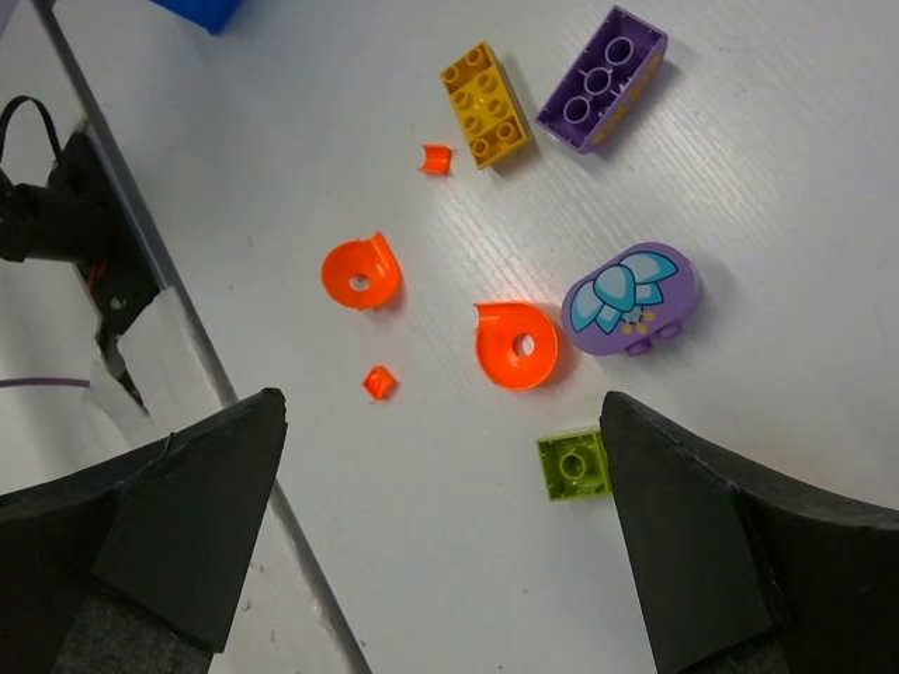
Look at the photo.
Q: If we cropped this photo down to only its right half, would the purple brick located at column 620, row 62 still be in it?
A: yes
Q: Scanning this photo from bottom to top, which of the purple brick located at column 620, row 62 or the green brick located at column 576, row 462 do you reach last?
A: the purple brick
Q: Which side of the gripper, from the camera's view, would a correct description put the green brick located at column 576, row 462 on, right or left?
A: right
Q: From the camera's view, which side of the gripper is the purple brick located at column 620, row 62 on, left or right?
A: right
